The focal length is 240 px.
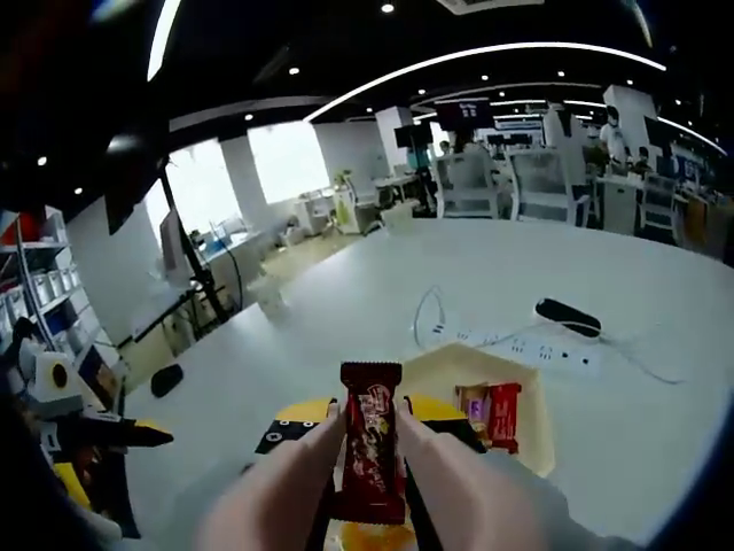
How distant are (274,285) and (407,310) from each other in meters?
0.296

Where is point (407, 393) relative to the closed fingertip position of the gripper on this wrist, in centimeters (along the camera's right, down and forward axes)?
(3.1, 7.3, 13.7)

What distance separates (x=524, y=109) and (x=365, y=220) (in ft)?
17.841

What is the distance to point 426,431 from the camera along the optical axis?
0.242ft

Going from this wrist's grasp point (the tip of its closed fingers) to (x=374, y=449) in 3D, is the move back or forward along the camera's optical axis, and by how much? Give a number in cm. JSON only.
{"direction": "back", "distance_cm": 3.0}

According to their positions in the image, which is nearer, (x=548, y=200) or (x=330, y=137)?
(x=548, y=200)

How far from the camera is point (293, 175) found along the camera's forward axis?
4.684 meters

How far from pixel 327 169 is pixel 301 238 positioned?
1942mm

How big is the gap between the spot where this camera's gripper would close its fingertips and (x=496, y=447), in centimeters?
14.2

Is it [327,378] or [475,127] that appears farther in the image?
[475,127]

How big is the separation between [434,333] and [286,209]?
198.15 inches

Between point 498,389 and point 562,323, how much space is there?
162mm

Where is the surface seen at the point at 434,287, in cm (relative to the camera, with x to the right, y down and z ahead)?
(12.4, 0.6, 47.2)

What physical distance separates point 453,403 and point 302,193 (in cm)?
537.8

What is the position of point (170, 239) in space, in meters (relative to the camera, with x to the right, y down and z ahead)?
(-0.660, -0.148, 0.584)

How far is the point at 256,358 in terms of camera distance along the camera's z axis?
15.74 inches

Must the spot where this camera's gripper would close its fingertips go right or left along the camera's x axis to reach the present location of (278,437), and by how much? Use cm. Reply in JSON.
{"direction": "left", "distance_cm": 4.4}

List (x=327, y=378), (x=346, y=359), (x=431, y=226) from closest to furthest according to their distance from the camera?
(x=327, y=378)
(x=346, y=359)
(x=431, y=226)

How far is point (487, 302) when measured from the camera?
0.383 metres

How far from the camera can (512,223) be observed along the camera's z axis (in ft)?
2.284

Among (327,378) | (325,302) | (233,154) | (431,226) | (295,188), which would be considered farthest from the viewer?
(295,188)

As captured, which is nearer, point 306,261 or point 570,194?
point 570,194

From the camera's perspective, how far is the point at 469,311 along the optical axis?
1.235 ft

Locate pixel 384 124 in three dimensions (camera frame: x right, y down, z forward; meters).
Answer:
(0.344, -4.163, 5.342)

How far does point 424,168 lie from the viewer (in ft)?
11.549

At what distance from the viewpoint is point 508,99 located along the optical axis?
4025 millimetres

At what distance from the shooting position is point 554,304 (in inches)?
11.98
